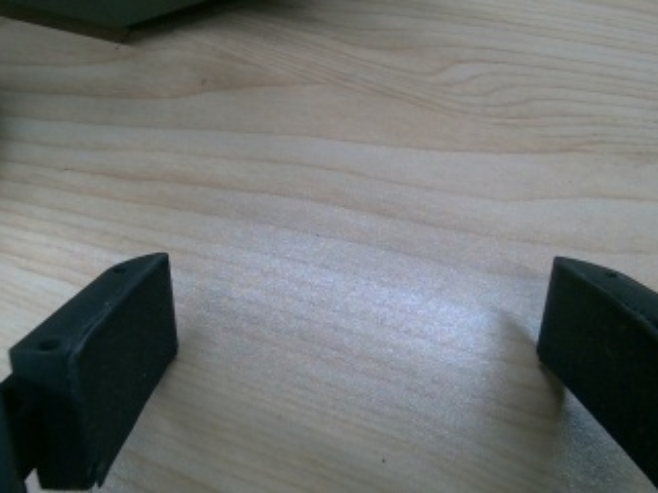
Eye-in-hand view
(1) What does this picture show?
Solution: It shows two black gripper fingers over a light wood-grain surface, with part of a dark object at the top left edge.
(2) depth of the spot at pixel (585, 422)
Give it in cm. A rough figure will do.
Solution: 13 cm
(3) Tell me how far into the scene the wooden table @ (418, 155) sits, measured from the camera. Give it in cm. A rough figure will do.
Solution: 17 cm
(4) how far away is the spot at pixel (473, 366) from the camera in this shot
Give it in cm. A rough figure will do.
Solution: 14 cm
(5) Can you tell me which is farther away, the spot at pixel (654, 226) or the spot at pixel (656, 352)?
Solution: The spot at pixel (654, 226)
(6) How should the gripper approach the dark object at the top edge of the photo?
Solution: Move the camera to see the whole object first, since most of it is out of view.
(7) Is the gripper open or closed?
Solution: The gripper is open, with a wide gap between its two fingers.
